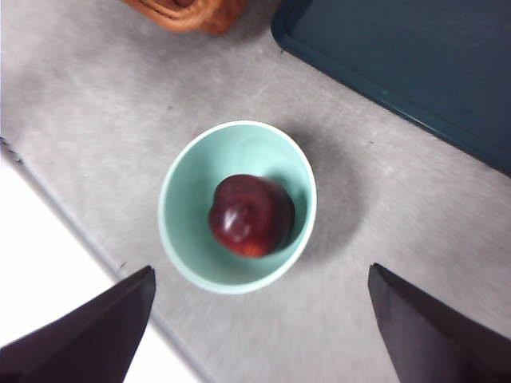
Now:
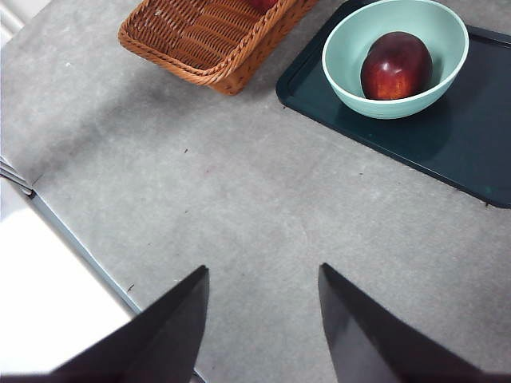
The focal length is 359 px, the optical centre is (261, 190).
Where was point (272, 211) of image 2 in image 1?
hidden
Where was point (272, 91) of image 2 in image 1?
[267, 29]
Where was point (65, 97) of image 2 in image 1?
[34, 38]
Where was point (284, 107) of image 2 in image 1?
[282, 51]
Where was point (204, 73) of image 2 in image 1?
[177, 15]
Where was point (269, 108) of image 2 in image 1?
[263, 53]
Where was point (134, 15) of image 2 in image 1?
out of view
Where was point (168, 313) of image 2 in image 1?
on the gripper
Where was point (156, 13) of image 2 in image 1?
out of view
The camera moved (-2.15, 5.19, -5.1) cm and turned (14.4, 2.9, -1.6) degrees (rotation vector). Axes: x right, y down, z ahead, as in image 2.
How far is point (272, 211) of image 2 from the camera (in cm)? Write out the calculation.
Match in image 1: hidden, so can't triangulate
Depth ≈ 34.6 cm
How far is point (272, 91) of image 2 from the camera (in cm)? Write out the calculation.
Match in image 1: (267, 29)
Lens distortion: small
With the camera's turn undone = (267, 29) rotated by (-14.4, -2.9, 1.6) degrees = (252, 128)
Parallax in y = 128 - 91 = 37 px
Pixels from centre = 128 - 190 = -62 px
Depth = (focal length * move down - pixels from centre * move ahead) / parallax = (359 * 5.19 - (-62) * (-5.1)) / 37 = (1863.21 - 316.2) / 37 = 1547.01 / 37 = 41.8 cm
